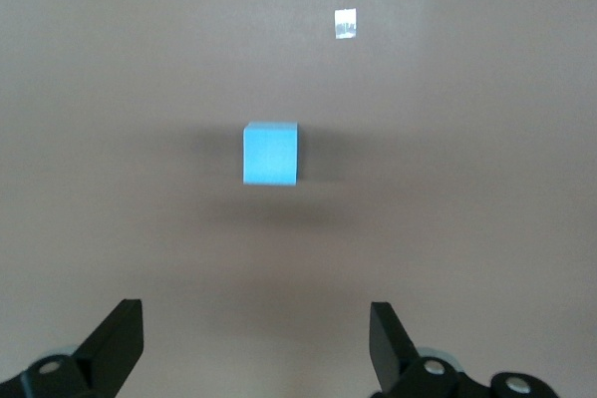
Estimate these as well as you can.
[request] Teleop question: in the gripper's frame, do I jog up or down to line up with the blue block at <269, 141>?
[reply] up
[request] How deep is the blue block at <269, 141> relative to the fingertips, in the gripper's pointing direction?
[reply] about 0.266 meters
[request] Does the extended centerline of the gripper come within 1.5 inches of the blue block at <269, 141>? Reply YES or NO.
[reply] NO
